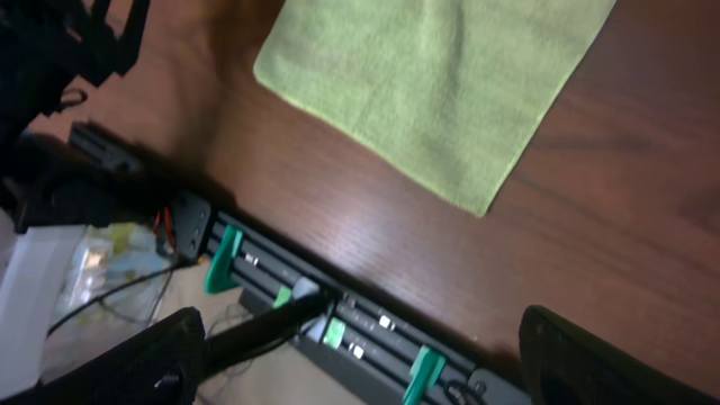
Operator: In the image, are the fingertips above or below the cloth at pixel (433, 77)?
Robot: The fingertips appear below the cloth at pixel (433, 77) in the image.
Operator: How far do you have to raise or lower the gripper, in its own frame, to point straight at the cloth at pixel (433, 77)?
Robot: Shift 0.037 meters up.
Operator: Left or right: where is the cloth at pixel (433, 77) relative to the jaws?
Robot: right
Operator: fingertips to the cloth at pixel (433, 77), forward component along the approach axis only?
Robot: Roughly 0.271 meters ahead of the tips.
